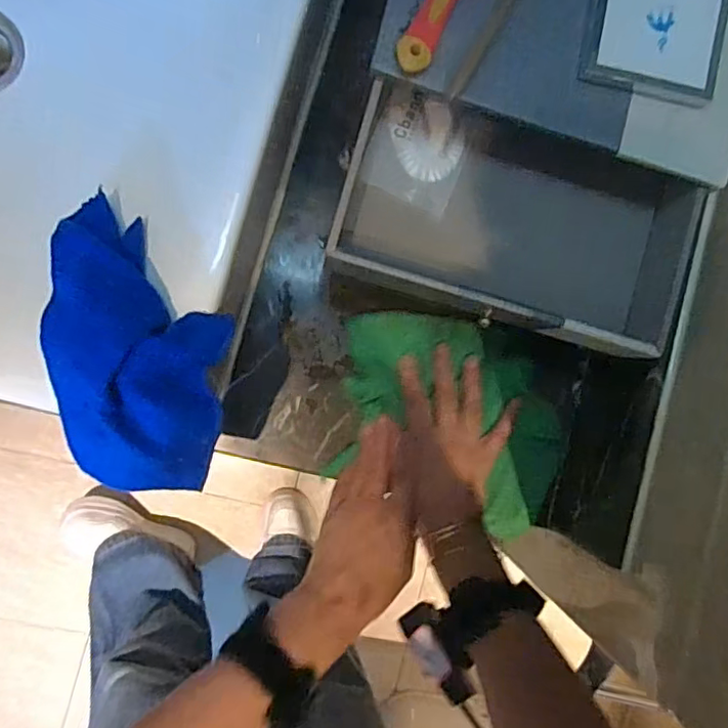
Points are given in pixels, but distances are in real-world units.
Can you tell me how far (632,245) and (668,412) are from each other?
127 millimetres

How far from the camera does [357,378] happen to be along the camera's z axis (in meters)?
0.48

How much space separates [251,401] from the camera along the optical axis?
47.7cm

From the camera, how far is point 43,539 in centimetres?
112.4

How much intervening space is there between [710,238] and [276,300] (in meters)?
0.33

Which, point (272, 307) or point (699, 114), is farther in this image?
point (272, 307)

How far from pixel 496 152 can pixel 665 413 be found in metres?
0.22

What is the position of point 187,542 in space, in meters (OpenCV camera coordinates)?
(-0.333, 0.339, 1.138)

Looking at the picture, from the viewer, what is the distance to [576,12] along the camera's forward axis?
0.36m

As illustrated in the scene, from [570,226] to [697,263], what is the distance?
0.308 ft

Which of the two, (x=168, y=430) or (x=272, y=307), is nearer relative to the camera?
(x=168, y=430)

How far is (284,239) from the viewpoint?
482 millimetres

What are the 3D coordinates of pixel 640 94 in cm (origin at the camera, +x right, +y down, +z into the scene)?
(18.2, -17.7, 37.2)

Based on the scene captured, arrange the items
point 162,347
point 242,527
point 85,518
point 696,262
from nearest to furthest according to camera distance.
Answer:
point 162,347 → point 696,262 → point 85,518 → point 242,527

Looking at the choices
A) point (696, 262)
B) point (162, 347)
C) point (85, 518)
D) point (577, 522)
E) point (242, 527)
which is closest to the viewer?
point (162, 347)

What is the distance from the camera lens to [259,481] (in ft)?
3.84

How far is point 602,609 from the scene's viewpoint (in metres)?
0.42

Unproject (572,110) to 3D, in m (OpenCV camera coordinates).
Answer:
(0.136, -0.165, 0.370)

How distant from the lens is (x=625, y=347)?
399 millimetres

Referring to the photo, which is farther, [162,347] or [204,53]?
[204,53]

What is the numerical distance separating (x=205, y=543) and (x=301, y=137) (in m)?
0.89

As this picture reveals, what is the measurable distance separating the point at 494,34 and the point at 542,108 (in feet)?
0.18

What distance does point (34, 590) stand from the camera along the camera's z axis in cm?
112.6
